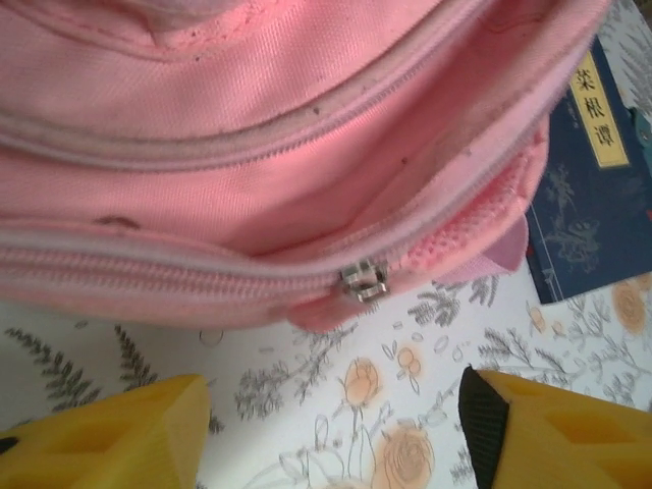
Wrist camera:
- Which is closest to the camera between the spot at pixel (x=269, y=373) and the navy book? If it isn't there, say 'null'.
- The spot at pixel (x=269, y=373)
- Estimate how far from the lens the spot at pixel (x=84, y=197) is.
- Approximately 88 millimeters
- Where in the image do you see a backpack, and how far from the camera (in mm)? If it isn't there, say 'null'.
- (x=306, y=153), 101 millimeters
